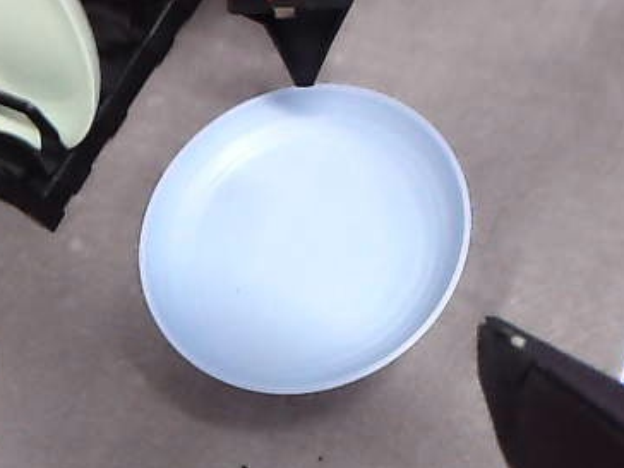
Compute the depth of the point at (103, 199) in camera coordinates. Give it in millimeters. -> It's about 534 millimeters away.
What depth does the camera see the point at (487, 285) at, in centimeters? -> I'd estimate 44.3 centimeters.
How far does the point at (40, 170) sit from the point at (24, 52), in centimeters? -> It's about 8.3 centimeters.
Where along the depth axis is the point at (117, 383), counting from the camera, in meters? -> It's roughly 0.472 meters from the lens.
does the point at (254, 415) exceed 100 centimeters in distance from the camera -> no
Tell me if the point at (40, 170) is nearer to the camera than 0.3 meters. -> no
